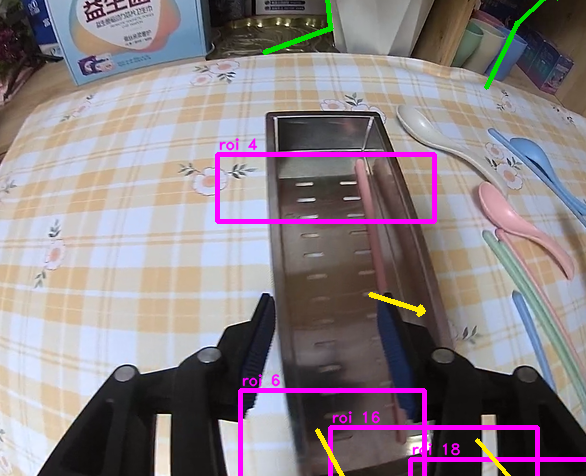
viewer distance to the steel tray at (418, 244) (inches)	6.8
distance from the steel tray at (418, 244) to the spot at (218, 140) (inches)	8.0
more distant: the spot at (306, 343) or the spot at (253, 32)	spot at (253, 32)
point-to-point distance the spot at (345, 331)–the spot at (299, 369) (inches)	1.6
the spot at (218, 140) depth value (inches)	10.4
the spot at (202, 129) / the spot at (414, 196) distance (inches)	8.4
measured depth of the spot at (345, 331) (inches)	7.3
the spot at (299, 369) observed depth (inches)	6.9
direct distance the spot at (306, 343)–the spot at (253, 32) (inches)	20.1
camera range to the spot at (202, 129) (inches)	10.7
